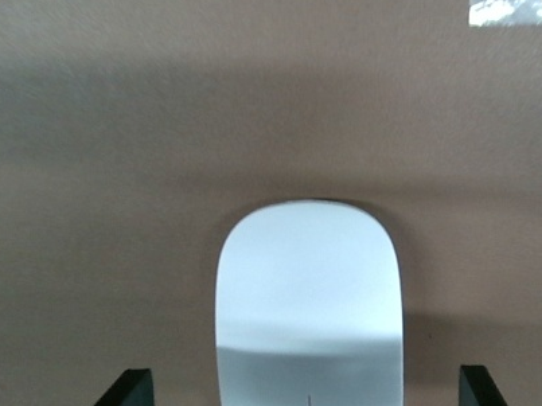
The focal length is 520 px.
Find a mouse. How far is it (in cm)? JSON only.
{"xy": [308, 303], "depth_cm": 16.4}
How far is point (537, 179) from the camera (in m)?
0.165
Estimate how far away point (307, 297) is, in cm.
16.4
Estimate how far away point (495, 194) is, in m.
0.166
